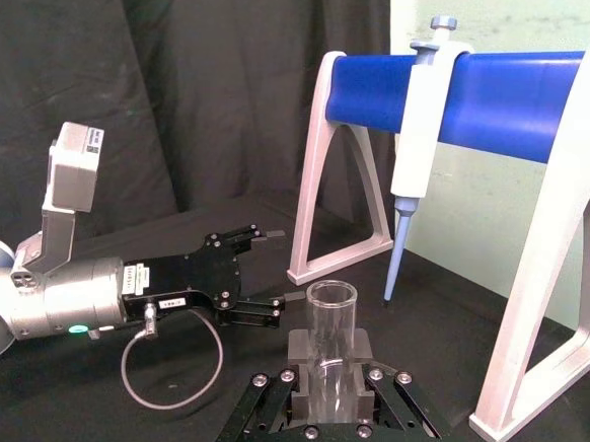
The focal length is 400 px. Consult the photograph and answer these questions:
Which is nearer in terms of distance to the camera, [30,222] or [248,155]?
[30,222]

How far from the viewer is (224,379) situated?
15.08 inches

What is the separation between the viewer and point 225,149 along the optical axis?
0.783m

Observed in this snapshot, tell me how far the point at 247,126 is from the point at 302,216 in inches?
13.94

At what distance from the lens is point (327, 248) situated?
0.599 m

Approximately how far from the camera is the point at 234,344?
42.6cm

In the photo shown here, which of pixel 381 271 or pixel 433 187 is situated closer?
pixel 381 271

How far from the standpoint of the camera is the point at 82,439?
0.338m

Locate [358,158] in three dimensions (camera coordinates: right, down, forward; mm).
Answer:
(82, -81, 515)

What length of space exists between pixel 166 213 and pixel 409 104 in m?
0.575

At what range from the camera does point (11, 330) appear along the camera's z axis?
303 mm

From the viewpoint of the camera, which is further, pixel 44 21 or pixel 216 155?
pixel 216 155

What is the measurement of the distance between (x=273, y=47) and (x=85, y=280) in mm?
577

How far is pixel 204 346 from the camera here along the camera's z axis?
42.6 cm

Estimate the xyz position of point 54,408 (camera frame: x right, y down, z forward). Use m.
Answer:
(-0.223, 0.174, 0.370)

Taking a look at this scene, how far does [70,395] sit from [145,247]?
0.301 m

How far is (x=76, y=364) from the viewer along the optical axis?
0.417 m

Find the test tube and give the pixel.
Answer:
(333, 341)
